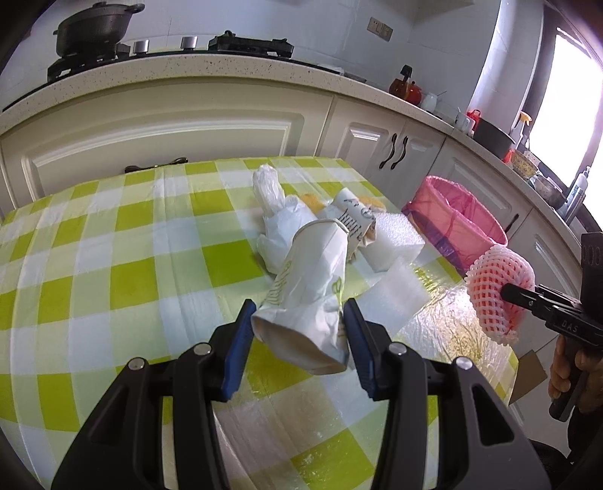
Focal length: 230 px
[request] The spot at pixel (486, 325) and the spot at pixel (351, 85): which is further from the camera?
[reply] the spot at pixel (351, 85)
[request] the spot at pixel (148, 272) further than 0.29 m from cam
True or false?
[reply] false
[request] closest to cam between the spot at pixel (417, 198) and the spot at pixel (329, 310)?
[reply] the spot at pixel (329, 310)
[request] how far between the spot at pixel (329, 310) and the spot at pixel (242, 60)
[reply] ~0.390 m
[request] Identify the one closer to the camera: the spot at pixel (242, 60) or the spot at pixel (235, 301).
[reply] the spot at pixel (235, 301)
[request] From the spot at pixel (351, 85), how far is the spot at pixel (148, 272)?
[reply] ~0.496 m
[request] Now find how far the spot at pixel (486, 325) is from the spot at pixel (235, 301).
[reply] ~0.263 m
